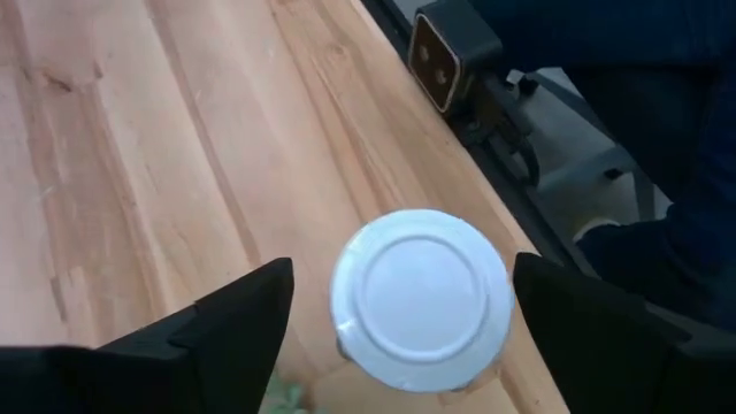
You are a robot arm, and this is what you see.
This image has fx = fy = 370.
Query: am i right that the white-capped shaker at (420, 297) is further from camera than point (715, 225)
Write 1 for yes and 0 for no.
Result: 0
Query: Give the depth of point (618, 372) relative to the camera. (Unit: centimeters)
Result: 6.7 cm.
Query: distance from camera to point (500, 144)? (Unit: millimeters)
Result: 218 mm.
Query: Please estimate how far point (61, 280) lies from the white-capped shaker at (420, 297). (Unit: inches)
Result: 8.7 in.
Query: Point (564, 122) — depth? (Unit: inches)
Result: 40.9 in.
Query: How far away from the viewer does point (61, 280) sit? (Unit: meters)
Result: 0.208 m.
